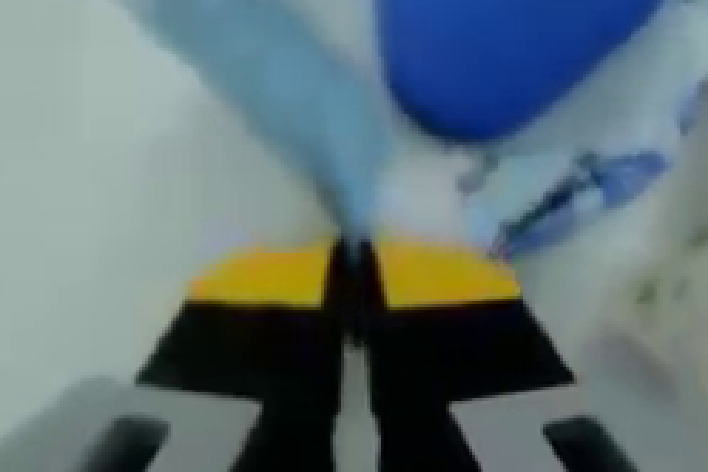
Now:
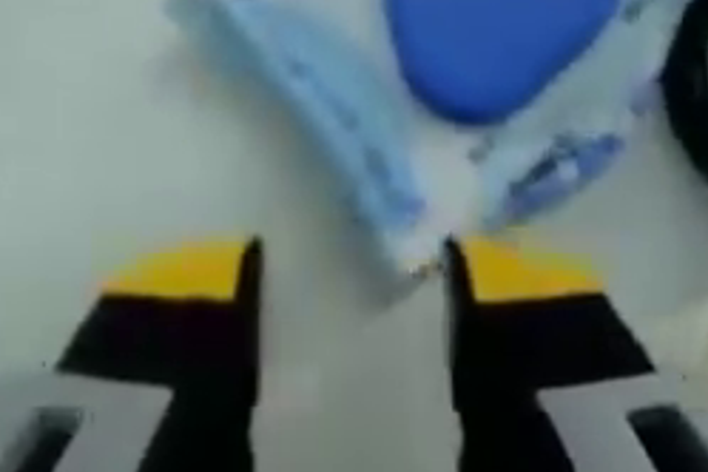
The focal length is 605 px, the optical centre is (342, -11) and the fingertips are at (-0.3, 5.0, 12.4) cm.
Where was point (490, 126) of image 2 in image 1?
[492, 142]
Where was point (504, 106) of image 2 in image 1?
[514, 117]
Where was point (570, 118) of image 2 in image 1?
[597, 131]
